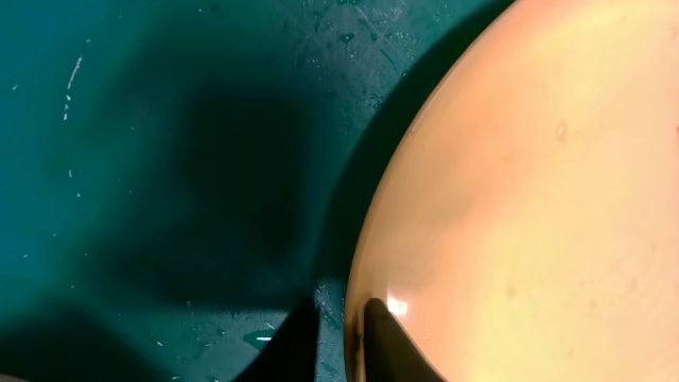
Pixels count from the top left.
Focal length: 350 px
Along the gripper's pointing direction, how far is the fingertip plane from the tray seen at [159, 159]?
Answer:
8 millimetres
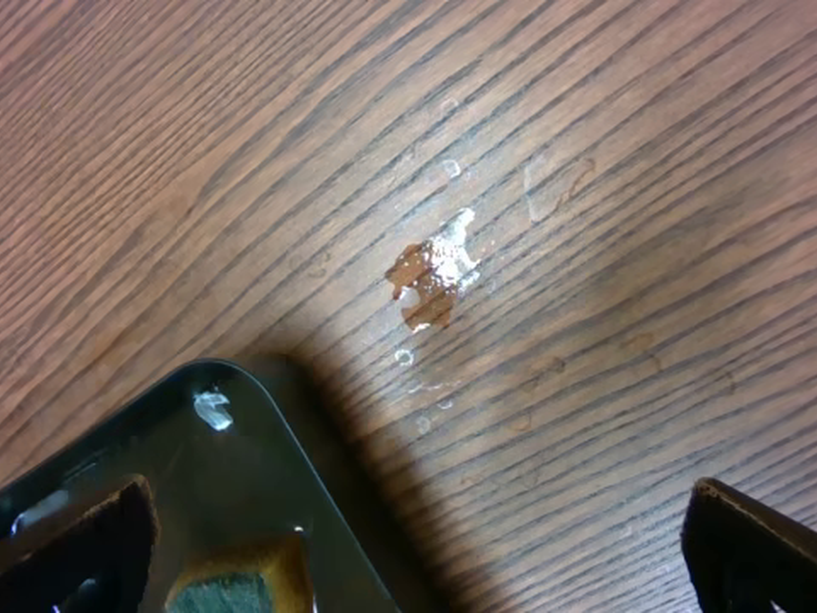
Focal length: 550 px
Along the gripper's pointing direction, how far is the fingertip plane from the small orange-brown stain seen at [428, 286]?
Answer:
117 millimetres
